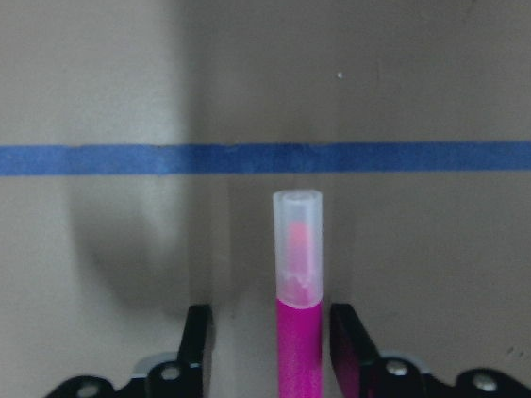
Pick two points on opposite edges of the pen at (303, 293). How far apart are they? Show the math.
Real size ≈ 1.5 cm
Endpoints: (277, 294), (322, 293)
Size in the image = √((322 - 277)² + (294 - 293)²) = 45 px
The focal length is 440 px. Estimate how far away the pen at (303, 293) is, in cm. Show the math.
Distance = focal length × real size / size in the image = 440 × 1.5 / 45 = 14.7 cm
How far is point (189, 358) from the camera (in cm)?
12.1
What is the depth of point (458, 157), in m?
0.147
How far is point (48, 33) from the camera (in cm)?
13.4
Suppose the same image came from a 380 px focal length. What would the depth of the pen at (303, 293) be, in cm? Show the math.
Distance = focal length × real size / size in the image = 380 × 1.5 / 45 = 12.7 cm
